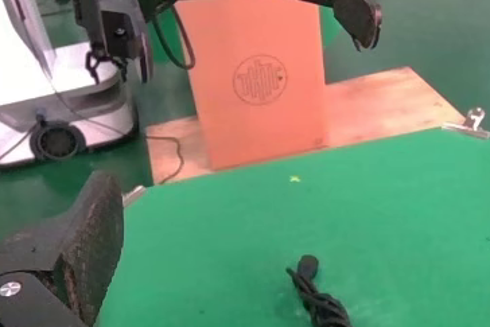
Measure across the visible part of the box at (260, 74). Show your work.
True span ~ 34.9 cm
Edge pixels: (191, 87), (322, 63)
Span in the image = sqrt((322 - 191)**2 + (87 - 63)**2) = 133 px
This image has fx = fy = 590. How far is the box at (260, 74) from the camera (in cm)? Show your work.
Distance from the camera = focal length * true span / span in the image = 590 * 34.9 / 133 = 154.8 cm
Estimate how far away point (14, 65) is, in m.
1.85
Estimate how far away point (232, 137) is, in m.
1.63
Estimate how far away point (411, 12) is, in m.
2.32
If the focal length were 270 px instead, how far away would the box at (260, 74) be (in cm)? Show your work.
Distance from the camera = focal length * true span / span in the image = 270 * 34.9 / 133 = 70.8 cm
